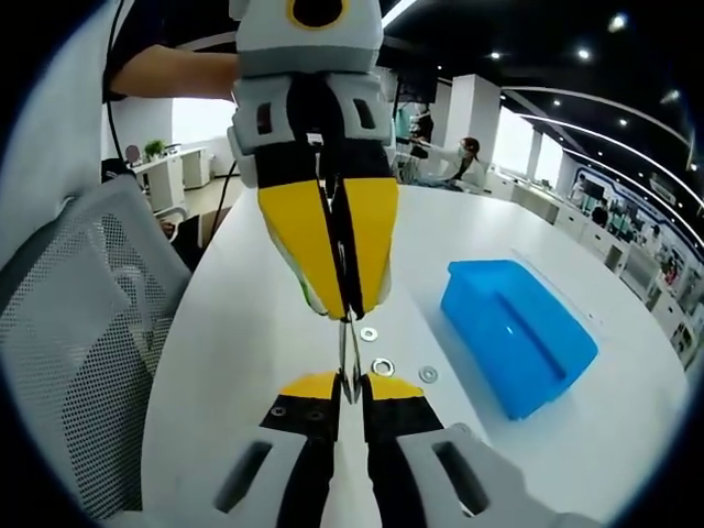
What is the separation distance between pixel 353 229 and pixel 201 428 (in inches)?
6.59

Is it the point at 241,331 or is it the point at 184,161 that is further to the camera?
the point at 184,161

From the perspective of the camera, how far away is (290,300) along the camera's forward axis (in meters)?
0.23

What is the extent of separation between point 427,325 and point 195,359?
0.22 m

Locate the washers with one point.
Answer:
(384, 366)

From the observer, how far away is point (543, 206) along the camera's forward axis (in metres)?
2.33

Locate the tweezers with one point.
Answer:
(343,361)

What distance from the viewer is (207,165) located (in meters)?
3.26

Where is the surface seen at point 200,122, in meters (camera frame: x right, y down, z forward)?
(-2.777, -2.650, 2.903)

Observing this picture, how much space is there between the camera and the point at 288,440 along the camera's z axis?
0.05 metres

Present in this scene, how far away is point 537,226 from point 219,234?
3.141 ft

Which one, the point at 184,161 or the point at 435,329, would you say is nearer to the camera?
the point at 435,329

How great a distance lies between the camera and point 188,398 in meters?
0.12

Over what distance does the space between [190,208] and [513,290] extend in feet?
10.70

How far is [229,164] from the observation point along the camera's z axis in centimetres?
354.7

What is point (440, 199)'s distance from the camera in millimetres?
662

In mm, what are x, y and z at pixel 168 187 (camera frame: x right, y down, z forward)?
(-2431, -1066, 2196)

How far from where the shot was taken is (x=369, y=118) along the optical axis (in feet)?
0.30

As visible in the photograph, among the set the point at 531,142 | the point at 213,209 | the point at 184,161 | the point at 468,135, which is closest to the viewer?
the point at 213,209
